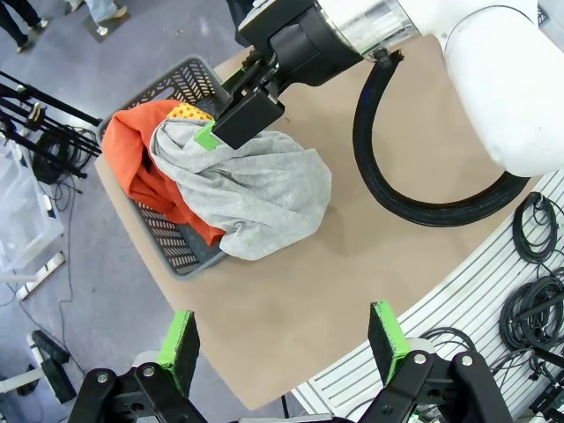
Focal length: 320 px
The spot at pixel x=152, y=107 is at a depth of 0.4 metres.
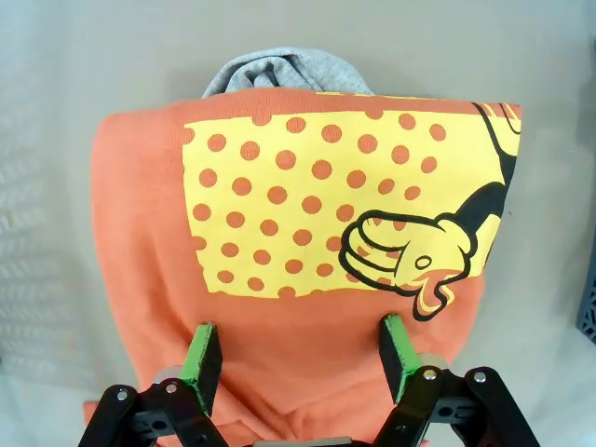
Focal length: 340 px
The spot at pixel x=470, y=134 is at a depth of 0.1 metres.
